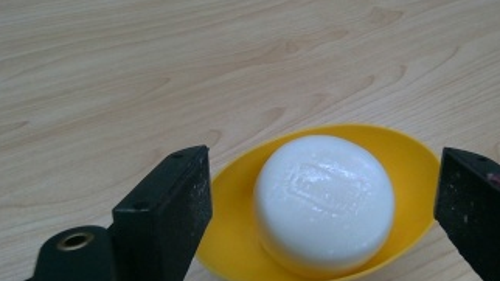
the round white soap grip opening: 6.1 cm
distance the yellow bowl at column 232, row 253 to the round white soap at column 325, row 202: 5.1 cm
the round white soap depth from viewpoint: 14.7 cm
